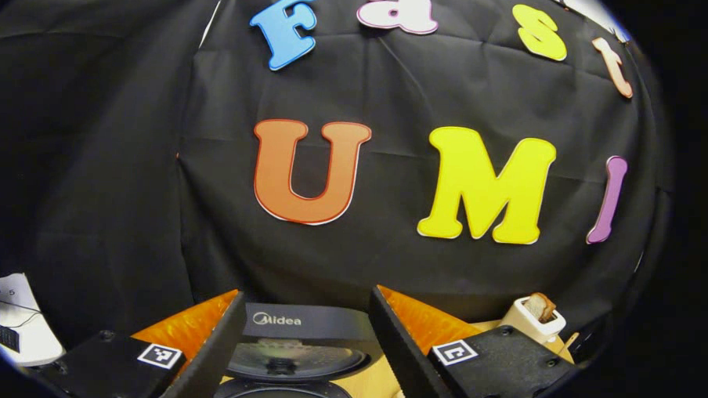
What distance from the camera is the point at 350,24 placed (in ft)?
1.76

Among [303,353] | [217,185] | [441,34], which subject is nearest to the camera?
[303,353]

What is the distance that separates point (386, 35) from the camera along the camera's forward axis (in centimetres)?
51.6

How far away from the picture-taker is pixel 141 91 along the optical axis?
18.31 inches

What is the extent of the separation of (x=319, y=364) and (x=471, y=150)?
20.98 inches

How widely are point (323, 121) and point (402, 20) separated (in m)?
0.40

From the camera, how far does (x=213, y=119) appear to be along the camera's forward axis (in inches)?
25.13

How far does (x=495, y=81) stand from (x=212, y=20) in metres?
0.97

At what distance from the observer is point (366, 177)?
1.906ft

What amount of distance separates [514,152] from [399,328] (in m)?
0.54

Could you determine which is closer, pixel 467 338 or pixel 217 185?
pixel 467 338

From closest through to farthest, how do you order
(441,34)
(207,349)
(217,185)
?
(207,349), (441,34), (217,185)

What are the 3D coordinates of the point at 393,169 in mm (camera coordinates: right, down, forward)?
(93, -75, 565)

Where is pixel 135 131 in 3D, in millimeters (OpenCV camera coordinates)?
(-626, -225, 489)

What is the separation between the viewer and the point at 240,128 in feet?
2.12

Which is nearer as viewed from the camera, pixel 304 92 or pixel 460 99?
pixel 460 99

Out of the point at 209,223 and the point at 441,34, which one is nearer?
the point at 441,34

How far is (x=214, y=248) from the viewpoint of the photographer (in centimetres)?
69.7

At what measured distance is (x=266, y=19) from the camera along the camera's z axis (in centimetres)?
58.3

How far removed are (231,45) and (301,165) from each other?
0.58m

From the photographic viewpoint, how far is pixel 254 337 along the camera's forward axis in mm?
134

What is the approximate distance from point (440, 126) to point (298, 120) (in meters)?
0.36

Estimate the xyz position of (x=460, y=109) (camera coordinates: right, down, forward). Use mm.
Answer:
(252, -223, 495)
